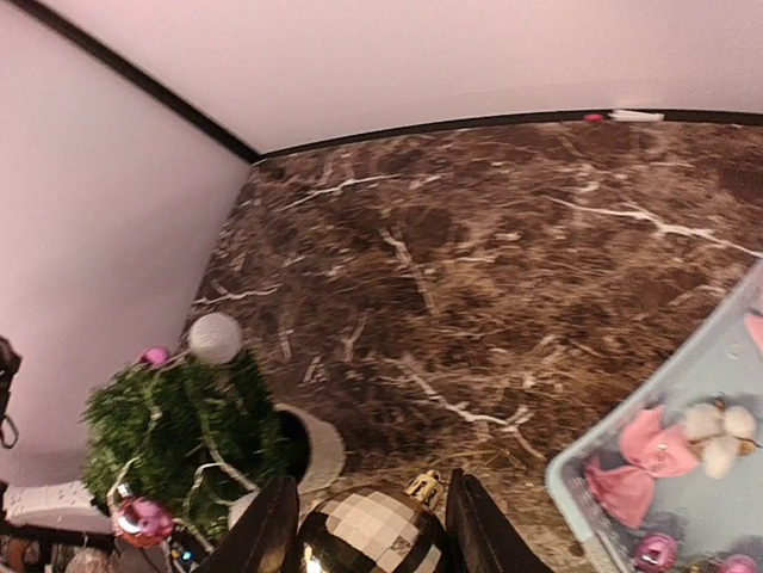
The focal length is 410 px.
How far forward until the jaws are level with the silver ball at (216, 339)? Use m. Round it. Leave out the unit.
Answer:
0.24
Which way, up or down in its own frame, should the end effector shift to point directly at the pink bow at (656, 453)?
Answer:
down
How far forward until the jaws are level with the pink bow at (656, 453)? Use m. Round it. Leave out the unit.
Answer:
0.12
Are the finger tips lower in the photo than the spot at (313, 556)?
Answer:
no
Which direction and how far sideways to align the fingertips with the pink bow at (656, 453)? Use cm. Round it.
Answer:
right by 24
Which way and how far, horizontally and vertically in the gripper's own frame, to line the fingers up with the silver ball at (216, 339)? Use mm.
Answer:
left by 144 and down by 110
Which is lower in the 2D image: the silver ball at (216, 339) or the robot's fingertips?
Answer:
the robot's fingertips
